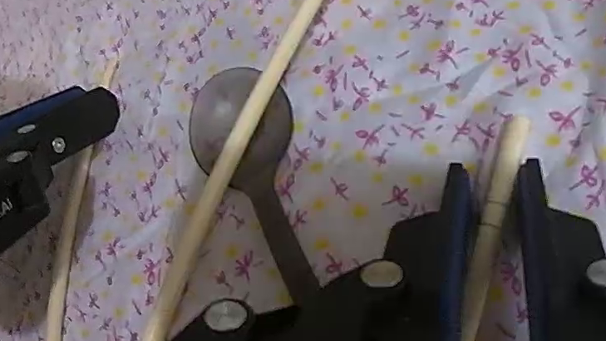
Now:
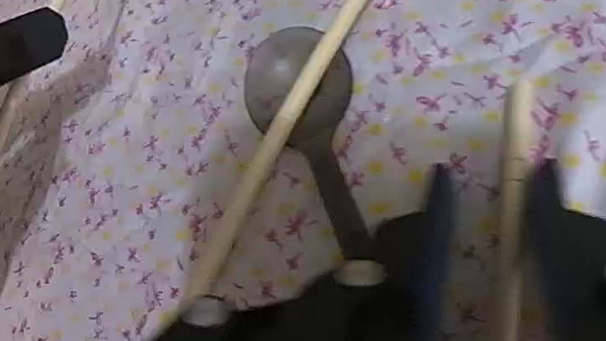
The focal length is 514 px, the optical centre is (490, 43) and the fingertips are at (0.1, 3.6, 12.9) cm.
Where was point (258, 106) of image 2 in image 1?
[203, 148]
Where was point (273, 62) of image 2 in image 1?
[215, 104]
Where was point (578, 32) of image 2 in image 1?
[516, 56]
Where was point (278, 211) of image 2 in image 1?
[227, 253]
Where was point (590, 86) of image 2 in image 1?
[527, 112]
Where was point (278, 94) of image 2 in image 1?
[221, 135]
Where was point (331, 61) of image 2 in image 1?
[270, 101]
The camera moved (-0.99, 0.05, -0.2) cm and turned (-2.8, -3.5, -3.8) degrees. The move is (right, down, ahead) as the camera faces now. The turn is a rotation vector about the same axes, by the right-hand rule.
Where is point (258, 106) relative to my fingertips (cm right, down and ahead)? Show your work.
Match in image 1: (203, 148)
Lens distortion: too large to triangulate
Depth ≈ 14.5 cm
Right of the camera ≈ -7.1 cm
Down from the camera ≈ 1.9 cm
From the fingertips = (right, down, depth) - fingertips = (-7.1, 1.9, 14.5) - (0.1, 3.6, 12.9) = (-7.2, -1.7, 1.6) cm
Between the fingers? no
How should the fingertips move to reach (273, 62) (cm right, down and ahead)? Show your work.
Match in image 1: (215, 104)
Lens distortion: too large to triangulate
Depth ≈ 15.1 cm
Right of the camera ≈ -6.8 cm
Down from the camera ≈ 0.6 cm
From the fingertips = (right, down, depth) - fingertips = (-6.8, 0.6, 15.1) - (0.1, 3.6, 12.9) = (-6.9, -3.0, 2.2) cm
Between the fingers? no
